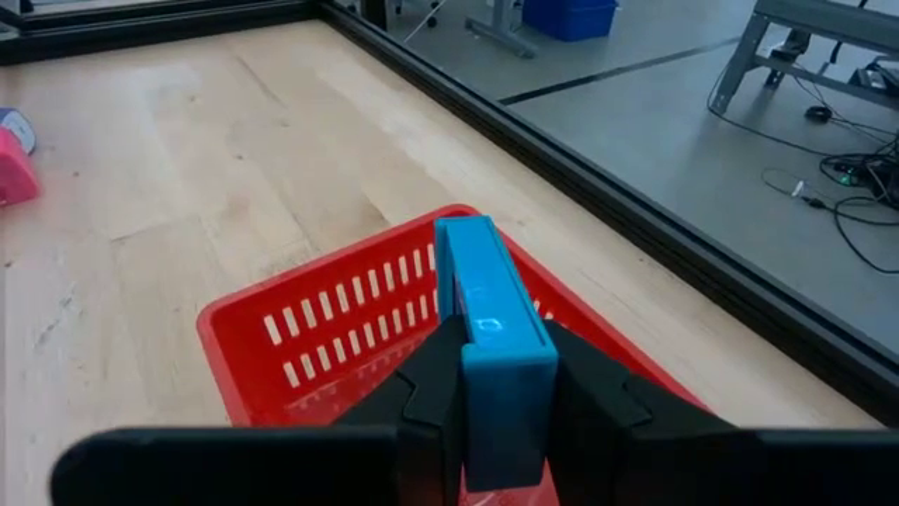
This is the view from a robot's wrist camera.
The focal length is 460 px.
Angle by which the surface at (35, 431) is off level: 0°
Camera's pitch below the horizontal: 44°
